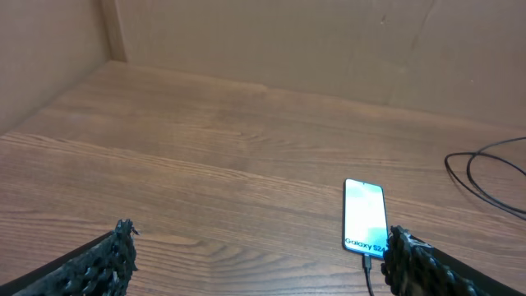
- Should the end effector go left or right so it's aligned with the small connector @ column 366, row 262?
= right
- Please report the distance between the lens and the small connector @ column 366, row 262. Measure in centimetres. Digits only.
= 41.5
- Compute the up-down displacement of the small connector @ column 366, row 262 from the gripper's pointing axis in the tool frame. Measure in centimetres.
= 27.1 down
